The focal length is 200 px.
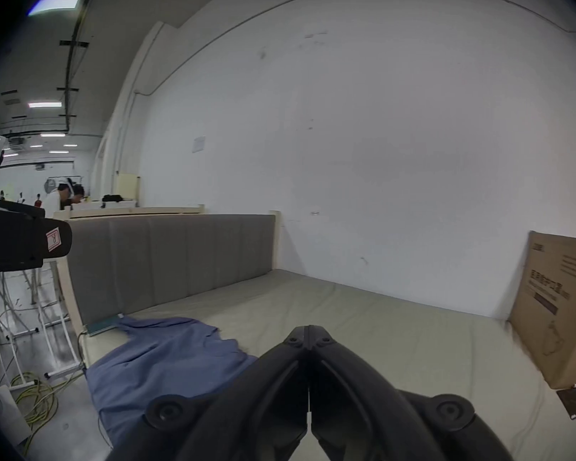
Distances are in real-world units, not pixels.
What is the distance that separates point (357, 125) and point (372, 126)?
0.284 feet

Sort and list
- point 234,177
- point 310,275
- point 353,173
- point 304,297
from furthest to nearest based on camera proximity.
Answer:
point 234,177 > point 310,275 > point 353,173 > point 304,297

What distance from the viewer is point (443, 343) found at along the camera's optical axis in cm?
49.7

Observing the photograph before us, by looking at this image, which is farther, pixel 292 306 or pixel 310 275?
pixel 310 275

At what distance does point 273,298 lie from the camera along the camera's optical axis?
2.833ft

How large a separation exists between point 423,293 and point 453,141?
0.829 metres

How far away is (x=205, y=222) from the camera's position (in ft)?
2.792

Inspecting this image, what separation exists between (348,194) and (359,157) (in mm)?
223

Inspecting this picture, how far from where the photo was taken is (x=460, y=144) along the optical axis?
0.723 meters

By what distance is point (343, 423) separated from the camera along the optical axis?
5.4 centimetres

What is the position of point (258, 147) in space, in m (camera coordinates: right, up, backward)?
(-0.225, 0.620, -1.429)

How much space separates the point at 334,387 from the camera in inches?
2.46

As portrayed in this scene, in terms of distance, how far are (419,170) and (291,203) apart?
2.557 ft

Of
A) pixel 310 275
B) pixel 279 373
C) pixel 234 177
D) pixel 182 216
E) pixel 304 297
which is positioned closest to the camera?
pixel 279 373

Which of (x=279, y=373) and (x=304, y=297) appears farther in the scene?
(x=304, y=297)

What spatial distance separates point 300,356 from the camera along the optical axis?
7.7 cm

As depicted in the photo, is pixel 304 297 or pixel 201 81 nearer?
pixel 304 297

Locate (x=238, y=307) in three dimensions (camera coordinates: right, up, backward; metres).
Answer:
(-0.203, -0.303, -0.757)

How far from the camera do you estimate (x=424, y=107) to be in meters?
0.806

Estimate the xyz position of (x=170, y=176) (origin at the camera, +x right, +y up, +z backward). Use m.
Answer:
(-1.508, 0.698, -2.273)

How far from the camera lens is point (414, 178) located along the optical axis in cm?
88.2

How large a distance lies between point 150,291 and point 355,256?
1.012 meters

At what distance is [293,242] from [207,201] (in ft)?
3.243
